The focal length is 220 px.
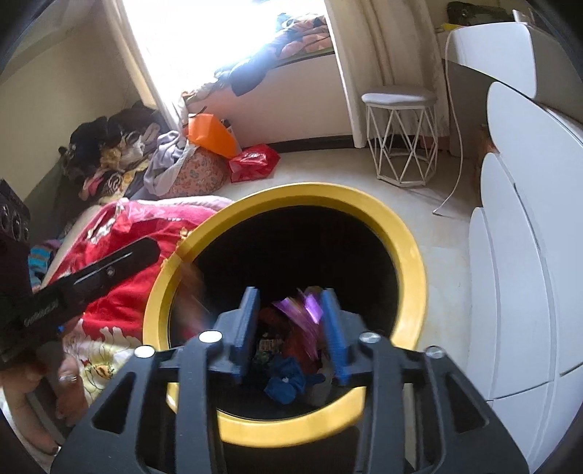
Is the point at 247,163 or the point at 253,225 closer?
the point at 253,225

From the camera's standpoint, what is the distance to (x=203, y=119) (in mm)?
1297

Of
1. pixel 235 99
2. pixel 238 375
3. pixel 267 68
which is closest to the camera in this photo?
pixel 238 375

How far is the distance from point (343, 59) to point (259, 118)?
818 millimetres

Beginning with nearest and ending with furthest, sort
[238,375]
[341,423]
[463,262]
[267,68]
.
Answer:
[238,375]
[341,423]
[463,262]
[267,68]

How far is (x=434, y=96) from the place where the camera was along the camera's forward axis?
65.4 centimetres

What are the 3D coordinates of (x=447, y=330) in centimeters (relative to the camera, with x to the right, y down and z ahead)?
(46.1, 26.7, 49.3)

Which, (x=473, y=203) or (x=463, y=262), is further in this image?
(x=473, y=203)

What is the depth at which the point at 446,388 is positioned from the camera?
47mm

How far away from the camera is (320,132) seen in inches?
53.28

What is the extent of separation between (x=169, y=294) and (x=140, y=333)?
7.4 centimetres

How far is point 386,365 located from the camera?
0.202 feet

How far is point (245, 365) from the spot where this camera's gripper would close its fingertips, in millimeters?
62

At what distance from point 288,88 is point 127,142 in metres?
1.297

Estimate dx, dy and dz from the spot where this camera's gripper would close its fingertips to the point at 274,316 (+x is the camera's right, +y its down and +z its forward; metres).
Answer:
(-0.026, 0.088, 0.217)

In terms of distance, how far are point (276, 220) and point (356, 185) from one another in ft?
2.963

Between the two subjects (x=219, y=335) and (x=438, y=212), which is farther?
(x=438, y=212)

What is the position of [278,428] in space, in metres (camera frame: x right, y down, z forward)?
(-0.007, 0.111, 0.097)

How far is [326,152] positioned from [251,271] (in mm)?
1286

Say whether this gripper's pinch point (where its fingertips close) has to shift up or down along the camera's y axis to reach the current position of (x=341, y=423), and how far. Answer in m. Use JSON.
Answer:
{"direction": "down", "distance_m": 0.064}

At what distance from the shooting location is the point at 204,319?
24.8cm

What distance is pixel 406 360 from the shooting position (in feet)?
0.227

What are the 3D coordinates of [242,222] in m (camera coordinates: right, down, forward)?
(-0.061, -0.022, 0.281)

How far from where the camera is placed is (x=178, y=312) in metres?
0.217

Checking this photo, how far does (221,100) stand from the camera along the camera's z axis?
1.380 m

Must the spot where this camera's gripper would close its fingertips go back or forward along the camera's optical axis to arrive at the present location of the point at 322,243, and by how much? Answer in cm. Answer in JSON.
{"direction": "forward", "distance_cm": 14.9}

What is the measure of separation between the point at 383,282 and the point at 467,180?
1.070 meters
